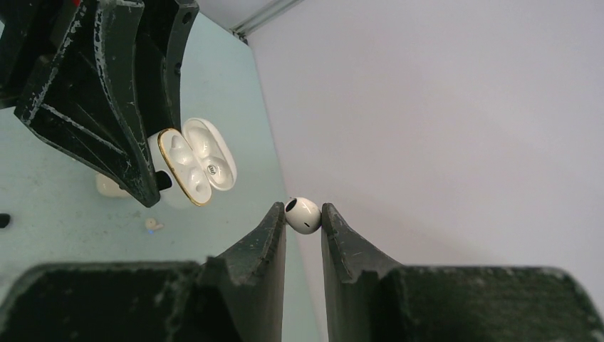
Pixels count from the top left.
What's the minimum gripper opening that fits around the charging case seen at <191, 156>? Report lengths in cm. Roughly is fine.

Maybe 4 cm.

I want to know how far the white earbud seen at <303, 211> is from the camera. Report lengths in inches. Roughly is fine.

Maybe 5 in.

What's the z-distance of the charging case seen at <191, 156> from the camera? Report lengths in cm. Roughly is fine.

It's about 20 cm away.

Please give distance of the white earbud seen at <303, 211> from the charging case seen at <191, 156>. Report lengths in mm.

About 99 mm.

